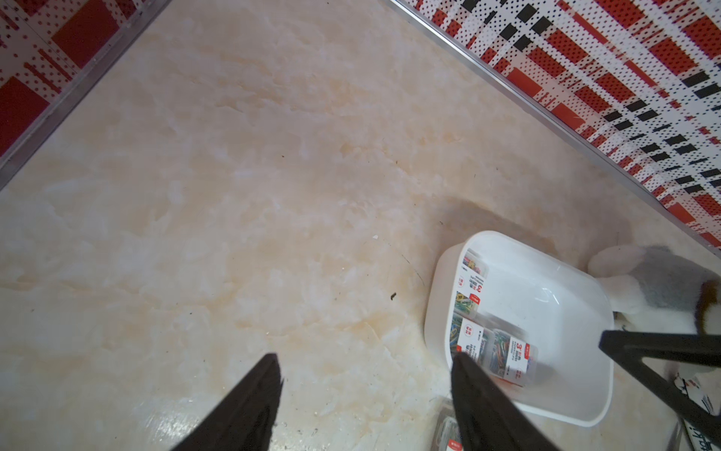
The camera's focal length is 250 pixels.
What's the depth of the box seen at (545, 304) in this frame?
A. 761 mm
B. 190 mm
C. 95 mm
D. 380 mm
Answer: D. 380 mm
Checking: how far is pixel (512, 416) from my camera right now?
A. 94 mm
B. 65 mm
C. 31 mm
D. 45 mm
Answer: B. 65 mm
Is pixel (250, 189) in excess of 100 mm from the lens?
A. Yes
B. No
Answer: A. Yes
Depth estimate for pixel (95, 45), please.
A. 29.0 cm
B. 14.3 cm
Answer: A. 29.0 cm
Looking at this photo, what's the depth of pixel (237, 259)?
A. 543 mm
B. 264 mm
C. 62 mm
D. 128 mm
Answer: B. 264 mm
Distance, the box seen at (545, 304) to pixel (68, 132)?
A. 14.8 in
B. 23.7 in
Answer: B. 23.7 in
